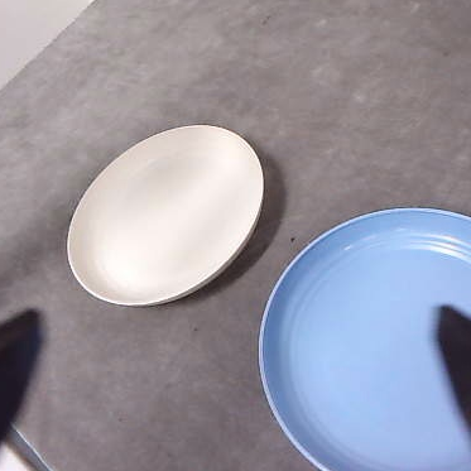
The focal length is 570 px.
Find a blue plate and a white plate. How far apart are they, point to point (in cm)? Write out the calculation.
Blue plate: pixel (359, 392), depth ~ 38.1 cm
White plate: pixel (166, 217), depth ~ 54.2 cm
Gap across the image ~ 18.4 cm
Depth gap = 54.2 - 38.1 = 16.1 cm
Distance = sqrt(gap across the image**2 + depth gap**2) = sqrt(18.4**2 + 16.1**2) = 24.4 cm
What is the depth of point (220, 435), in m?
0.404
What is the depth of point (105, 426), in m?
0.441
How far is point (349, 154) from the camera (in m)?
0.513
